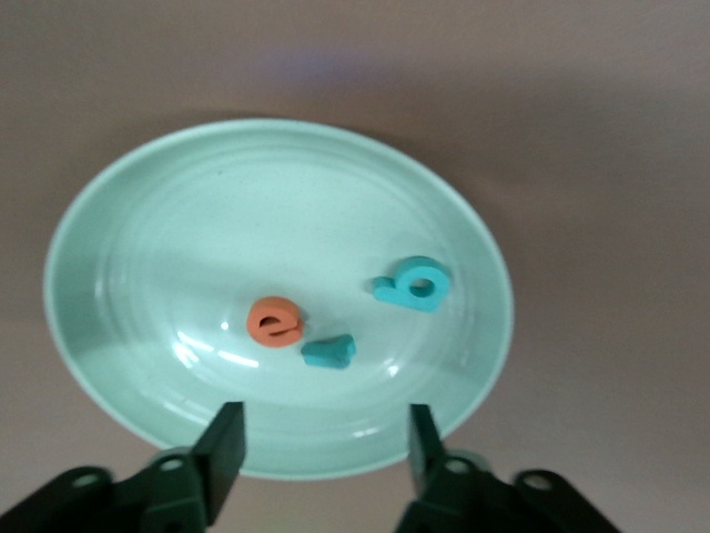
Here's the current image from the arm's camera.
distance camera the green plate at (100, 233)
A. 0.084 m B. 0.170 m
B
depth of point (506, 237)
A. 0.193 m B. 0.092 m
A
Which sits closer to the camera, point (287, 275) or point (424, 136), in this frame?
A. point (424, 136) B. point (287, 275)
A
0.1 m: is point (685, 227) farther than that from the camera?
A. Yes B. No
A
